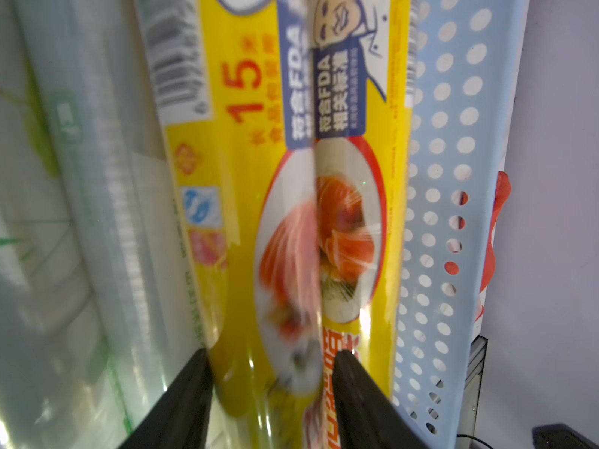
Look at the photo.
Looking at this photo, is the point at column 566, row 349 farther from the camera than the point at column 358, row 329? (Y/N)
Answer: Y
Looking at this photo, is the point at column 540, row 267 farther from the camera than the point at column 102, row 274? (Y/N)
Answer: Y
If I'm looking through this camera, how far away is the point at column 259, row 372?
Answer: Its depth is about 76 mm.
depth from camera for the point at column 163, row 201
Answer: Estimated at 82 mm.
From where this photo was taken, how far away is the point at column 241, row 212?
Answer: The point at column 241, row 212 sits about 62 mm away.
How far is the point at column 566, row 349 located from the point at column 241, row 212?
Answer: Looks like 617 mm.
